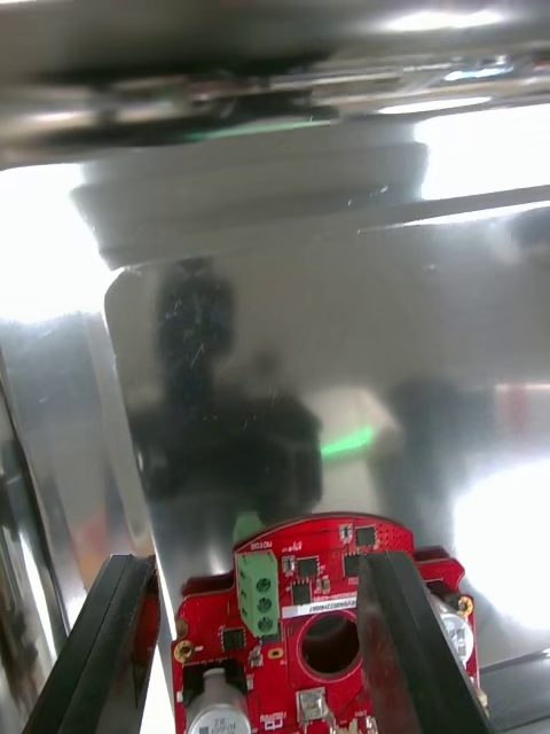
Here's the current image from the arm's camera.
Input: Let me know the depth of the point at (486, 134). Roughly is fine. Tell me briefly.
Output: Somewhere near 13 cm.
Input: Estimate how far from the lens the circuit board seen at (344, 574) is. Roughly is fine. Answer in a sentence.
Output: I'd estimate 13 cm.
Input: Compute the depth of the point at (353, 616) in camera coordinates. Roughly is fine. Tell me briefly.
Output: Approximately 13 cm.
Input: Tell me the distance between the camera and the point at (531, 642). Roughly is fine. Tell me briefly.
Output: Roughly 15 cm from the viewpoint.
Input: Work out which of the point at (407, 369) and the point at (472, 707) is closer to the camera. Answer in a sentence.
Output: The point at (472, 707) is closest.
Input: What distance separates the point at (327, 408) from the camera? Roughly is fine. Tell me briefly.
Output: Somewhere near 13 cm.
